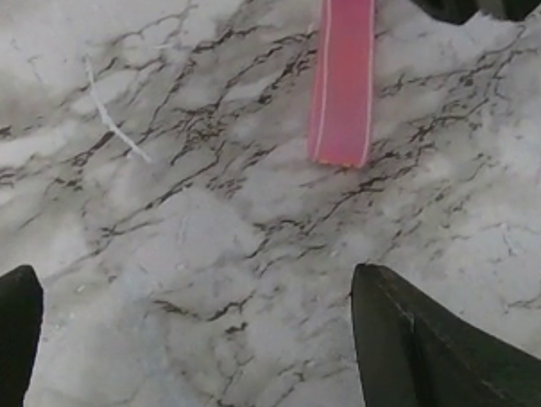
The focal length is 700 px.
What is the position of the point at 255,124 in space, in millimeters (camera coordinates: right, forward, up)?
(-5, 235, 26)

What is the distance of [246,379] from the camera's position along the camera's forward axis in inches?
8.34

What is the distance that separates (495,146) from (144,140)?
120 mm

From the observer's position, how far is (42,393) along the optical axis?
20.2 cm

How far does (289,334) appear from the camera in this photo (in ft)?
0.714

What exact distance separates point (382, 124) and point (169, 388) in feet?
0.366

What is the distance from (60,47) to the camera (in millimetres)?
232

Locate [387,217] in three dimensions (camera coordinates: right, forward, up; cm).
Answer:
(3.8, 23.3, -0.5)

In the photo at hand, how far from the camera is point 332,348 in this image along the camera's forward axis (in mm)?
218

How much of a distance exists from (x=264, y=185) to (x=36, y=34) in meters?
0.092

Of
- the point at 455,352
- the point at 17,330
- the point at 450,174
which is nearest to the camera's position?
the point at 455,352

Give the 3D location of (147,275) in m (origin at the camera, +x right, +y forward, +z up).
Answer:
(-0.038, 0.216, -0.022)

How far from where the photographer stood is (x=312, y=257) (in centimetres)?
22.5

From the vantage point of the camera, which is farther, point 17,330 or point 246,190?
point 246,190

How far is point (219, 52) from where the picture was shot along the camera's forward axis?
0.787 feet

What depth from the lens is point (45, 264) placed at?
21.2 cm

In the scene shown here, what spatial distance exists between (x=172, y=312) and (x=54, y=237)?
0.044 meters

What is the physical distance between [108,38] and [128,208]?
0.198 ft

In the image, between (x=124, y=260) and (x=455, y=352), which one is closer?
(x=455, y=352)

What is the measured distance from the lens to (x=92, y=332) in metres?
0.209

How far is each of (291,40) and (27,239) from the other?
111 millimetres

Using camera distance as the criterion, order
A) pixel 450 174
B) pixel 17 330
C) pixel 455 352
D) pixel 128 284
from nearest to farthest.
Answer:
pixel 455 352 → pixel 17 330 → pixel 128 284 → pixel 450 174
